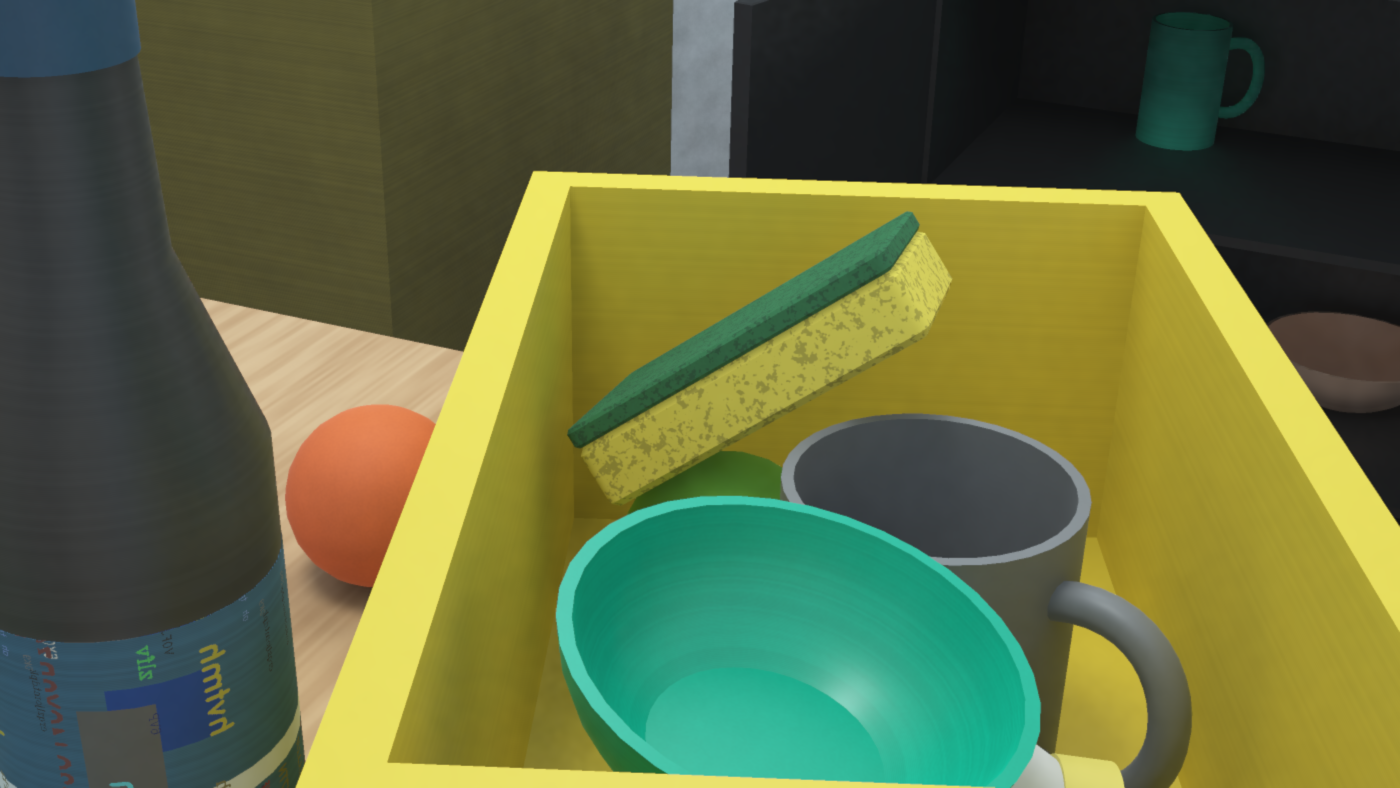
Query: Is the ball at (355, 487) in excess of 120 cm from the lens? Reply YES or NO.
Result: NO
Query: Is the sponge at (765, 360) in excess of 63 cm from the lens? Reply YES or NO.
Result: NO
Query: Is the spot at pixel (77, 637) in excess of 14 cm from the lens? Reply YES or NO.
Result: YES
